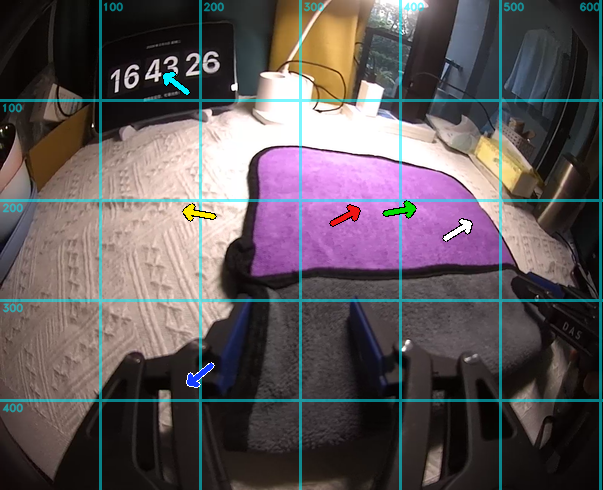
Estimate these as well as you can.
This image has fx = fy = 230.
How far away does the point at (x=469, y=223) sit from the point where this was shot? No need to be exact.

216mm

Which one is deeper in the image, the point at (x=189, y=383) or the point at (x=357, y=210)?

the point at (x=357, y=210)

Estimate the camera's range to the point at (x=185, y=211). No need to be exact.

174mm

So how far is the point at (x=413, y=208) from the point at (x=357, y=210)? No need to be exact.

67mm

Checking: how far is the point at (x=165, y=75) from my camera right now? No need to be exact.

249mm

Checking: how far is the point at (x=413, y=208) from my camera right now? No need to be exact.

214mm

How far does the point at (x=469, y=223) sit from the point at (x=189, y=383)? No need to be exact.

289mm

